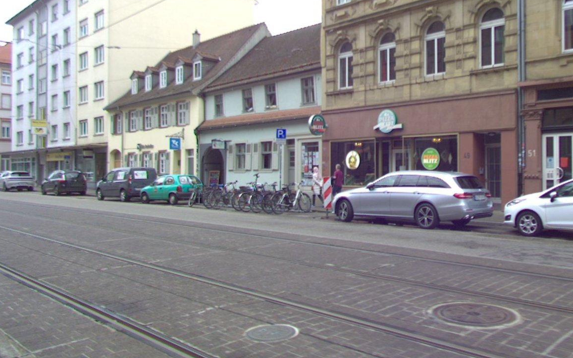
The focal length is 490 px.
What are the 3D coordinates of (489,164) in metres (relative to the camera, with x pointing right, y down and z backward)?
(7.32, -0.49, -17.02)

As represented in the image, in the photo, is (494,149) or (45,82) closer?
(494,149)

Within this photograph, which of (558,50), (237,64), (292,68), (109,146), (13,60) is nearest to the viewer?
(558,50)

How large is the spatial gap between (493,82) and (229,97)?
16.6 metres

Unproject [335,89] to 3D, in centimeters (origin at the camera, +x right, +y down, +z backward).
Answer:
(225, -389, -2203)

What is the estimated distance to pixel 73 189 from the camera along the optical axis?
34887mm

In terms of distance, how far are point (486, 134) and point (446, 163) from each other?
187cm

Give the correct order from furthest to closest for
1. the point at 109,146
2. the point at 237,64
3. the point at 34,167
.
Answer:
1. the point at 34,167
2. the point at 109,146
3. the point at 237,64

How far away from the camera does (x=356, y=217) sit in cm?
1413

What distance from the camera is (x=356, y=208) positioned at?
14.1m

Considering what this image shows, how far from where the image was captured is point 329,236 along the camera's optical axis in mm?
11260

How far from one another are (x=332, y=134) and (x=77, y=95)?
104 feet

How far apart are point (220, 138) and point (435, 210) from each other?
1891 cm

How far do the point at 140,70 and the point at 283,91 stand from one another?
2141 centimetres

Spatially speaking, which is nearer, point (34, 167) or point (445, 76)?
point (445, 76)

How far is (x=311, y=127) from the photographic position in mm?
21394

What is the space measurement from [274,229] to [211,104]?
61.5 feet

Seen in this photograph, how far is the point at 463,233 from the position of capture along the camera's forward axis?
11409 mm

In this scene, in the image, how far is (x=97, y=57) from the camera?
42.7m

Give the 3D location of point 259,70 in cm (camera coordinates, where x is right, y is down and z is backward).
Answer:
(-149, -605, -2855)

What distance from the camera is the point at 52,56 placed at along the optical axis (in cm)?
5050

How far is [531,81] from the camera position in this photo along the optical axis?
14827mm

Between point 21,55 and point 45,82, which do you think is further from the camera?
point 21,55
